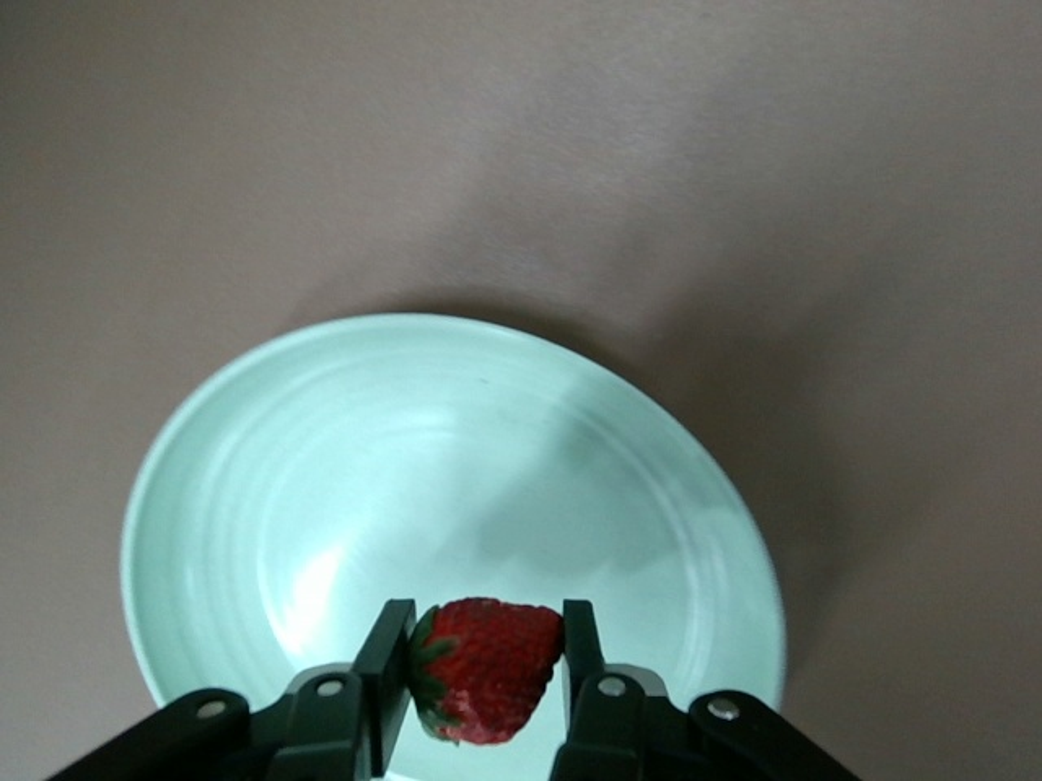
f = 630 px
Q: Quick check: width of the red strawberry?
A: Approximately 3.1 centimetres.
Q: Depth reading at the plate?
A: The camera is 19.0 centimetres from the plate.
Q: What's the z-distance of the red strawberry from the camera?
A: Depth: 13.3 centimetres.
